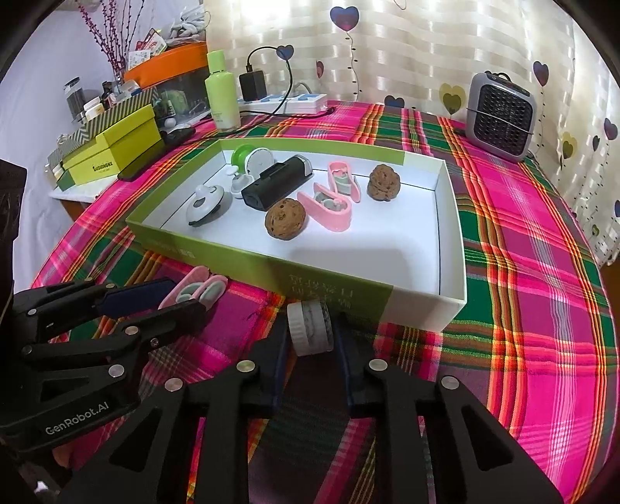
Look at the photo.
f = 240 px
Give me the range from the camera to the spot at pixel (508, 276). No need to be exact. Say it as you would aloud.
one hundred thirty-two millimetres

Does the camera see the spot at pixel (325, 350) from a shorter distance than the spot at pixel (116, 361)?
no

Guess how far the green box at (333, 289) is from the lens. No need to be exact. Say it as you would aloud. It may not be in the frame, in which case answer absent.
one hundred fourteen millimetres

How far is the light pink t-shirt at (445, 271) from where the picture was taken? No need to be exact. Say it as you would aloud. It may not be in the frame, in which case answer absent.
absent

